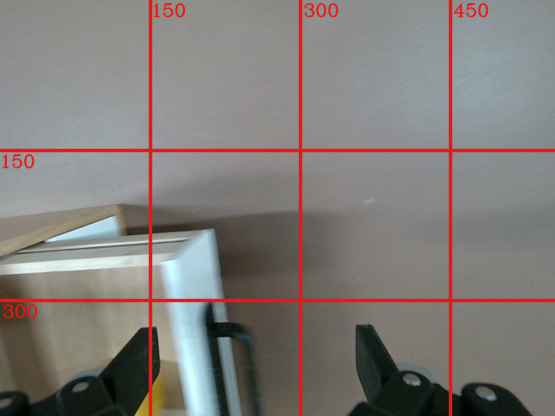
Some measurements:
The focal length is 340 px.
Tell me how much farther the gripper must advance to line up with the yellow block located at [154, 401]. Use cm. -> about 14.2 centimetres
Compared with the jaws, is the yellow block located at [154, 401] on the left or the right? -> left
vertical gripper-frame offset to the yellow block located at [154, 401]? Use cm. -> down by 14.3 centimetres
